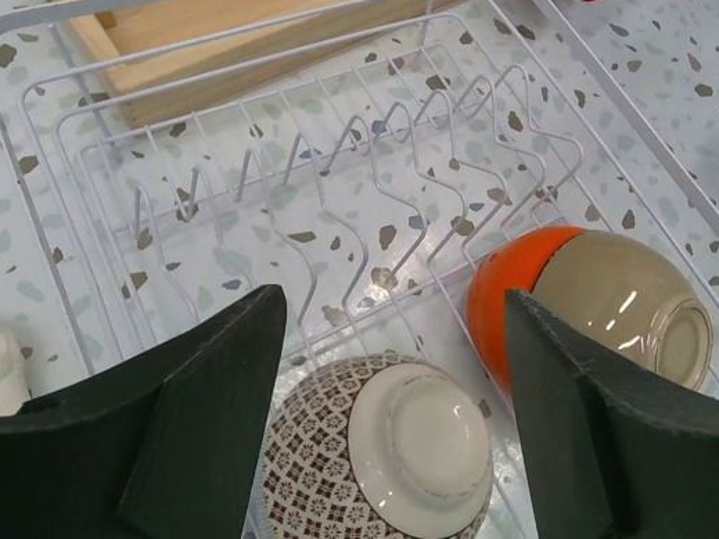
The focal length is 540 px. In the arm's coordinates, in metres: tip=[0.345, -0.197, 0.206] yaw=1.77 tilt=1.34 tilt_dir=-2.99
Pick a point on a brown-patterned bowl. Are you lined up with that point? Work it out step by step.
Brown-patterned bowl: pixel (329, 449)
Where the gripper would land if lowered straight down: (358, 375)
Gap right in the image ≈ -0.011 m
Gap up in the image ≈ -0.030 m
Image right, in the arm's axes = (cos(yaw), sin(yaw)) = (cos(1.77), sin(1.77)) = (-0.198, 0.980)
Image up, in the arm's axes = (-sin(yaw), cos(yaw)) = (-0.980, -0.198)
Move = gap right × image right + gap up × image up = -0.011 × (-0.198, 0.980) + (-0.030) × (-0.980, -0.198) = (0.032, -0.005) m
New position = tip + move = (0.345, -0.197) + (0.032, -0.005) = (0.377, -0.202) m
Distance to move = √(0.032² + (-0.005)²) = 0.032 m
Lined up (within 0.02 m)? 0.032 ≥ 0.02, so no
